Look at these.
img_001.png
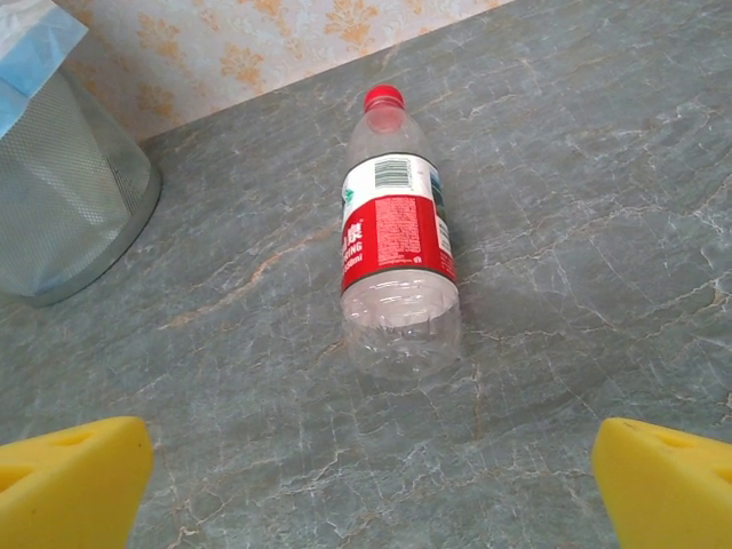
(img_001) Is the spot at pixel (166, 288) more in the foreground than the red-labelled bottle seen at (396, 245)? No.
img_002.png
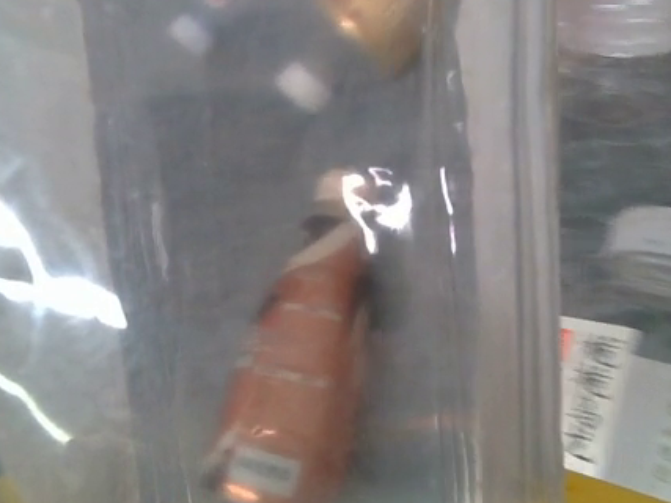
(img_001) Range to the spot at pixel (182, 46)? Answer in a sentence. It's 0.512 m away.
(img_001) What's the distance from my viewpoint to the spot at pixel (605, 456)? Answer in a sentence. The depth is 0.090 m.
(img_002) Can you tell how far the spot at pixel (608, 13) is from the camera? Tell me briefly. 0.228 m, roughly.
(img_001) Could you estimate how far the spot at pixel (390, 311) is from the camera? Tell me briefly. Looks like 0.227 m.
